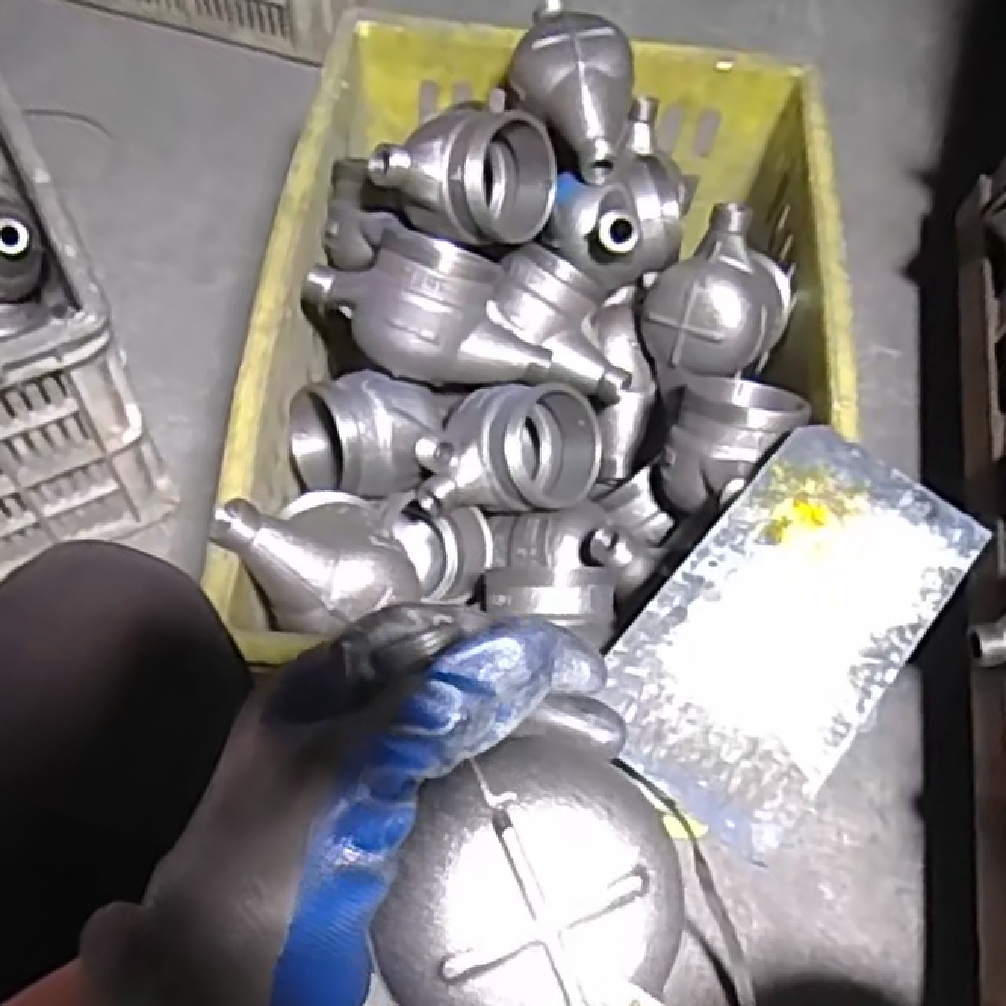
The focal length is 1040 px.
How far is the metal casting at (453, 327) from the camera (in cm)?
67.1
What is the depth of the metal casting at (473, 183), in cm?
66.9
